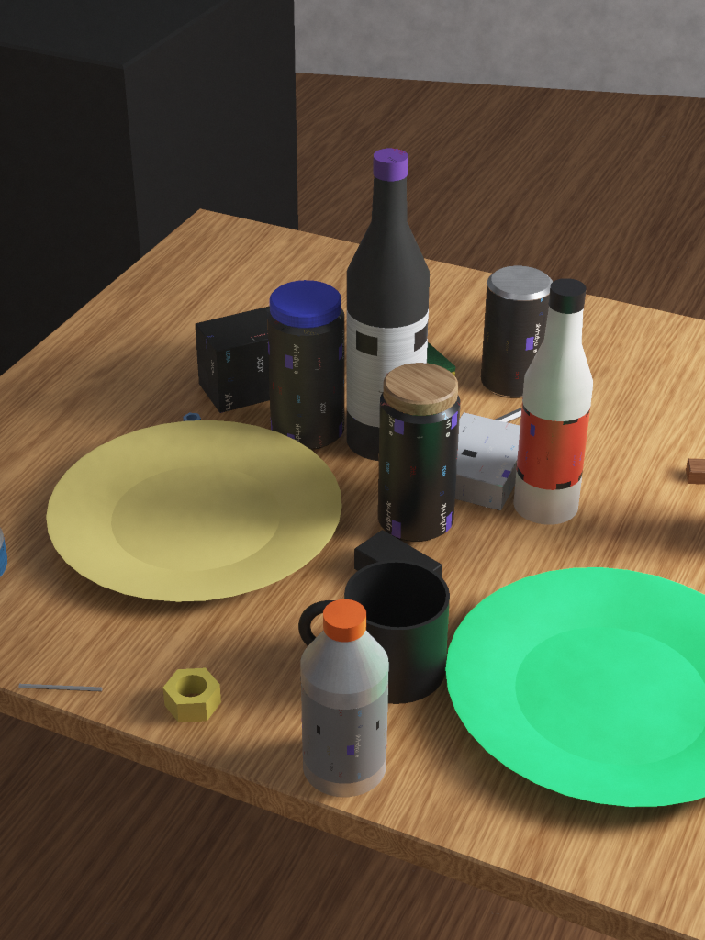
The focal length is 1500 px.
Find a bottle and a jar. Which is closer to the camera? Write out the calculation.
Bottle: at (344, 704), depth ≈ 104.9 cm
Jar: at (418, 452), depth ≈ 128.0 cm
Comparison: 104.9 < 128.0
Closer to the camera: bottle
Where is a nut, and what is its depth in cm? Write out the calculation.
Pixel: (192, 704)
Endpoints: (164, 696), (219, 693)
Size in pixels = sqrt((219 - 164)^2 + (696 - 693)^2) = 55 px
Actual size ≈ 4.3 cm
Depth = focal length * actual size / size in pixels = 1500 * 4.3 / 55 = 117.3 cm
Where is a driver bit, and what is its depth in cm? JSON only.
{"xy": [60, 688], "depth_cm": 119.3}
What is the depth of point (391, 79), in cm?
434.8
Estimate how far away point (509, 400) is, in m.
1.53
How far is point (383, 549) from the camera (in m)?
1.30
